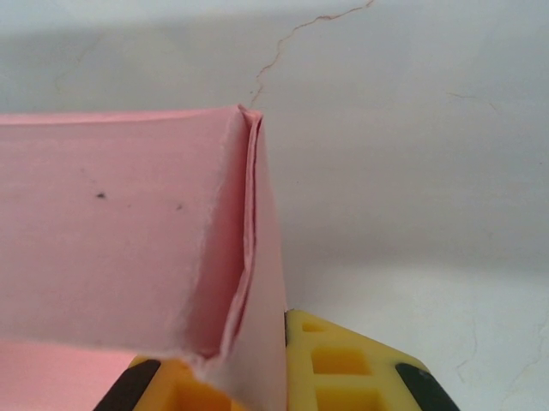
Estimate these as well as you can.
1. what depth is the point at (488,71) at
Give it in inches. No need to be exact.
6 inches, roughly.
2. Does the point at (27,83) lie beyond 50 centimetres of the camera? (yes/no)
No.
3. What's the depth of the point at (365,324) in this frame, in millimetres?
It's roughly 154 millimetres from the lens.
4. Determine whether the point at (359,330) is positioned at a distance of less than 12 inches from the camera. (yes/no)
Yes.
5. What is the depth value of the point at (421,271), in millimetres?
I'd say 151 millimetres.
